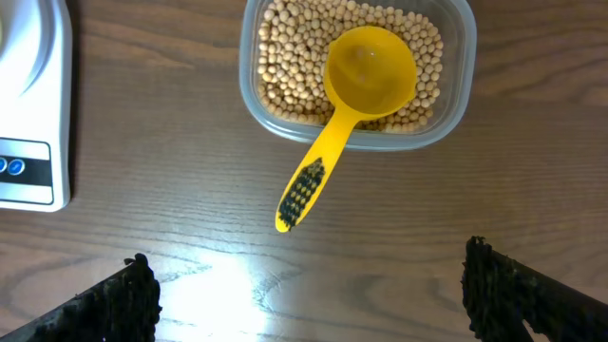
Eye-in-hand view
Input: How far apart are the spot at x=288, y=75 and the spot at x=17, y=73 in real space, point to point?
Output: about 20.8 centimeters
Input: In terms of depth, which comes first from the camera: the spot at x=203, y=317 or the spot at x=297, y=196?
Output: the spot at x=297, y=196
Input: What's the z-distance of the spot at x=288, y=75 from the camera?
Output: about 22.9 centimeters
Input: Judging from the image, how far is the spot at x=297, y=196 from the spot at x=100, y=265?
Output: about 21.6 centimeters
Input: Report the depth value at the spot at x=465, y=276.
Output: about 9.0 centimeters
Input: From the camera, how far is the spot at x=17, y=73?
Output: about 23.4 centimeters
Input: Distance of the spot at x=465, y=276 relative to the spot at x=132, y=118?
Output: about 28.3 centimeters
Input: depth of the spot at x=100, y=265
Output: about 28.6 centimeters
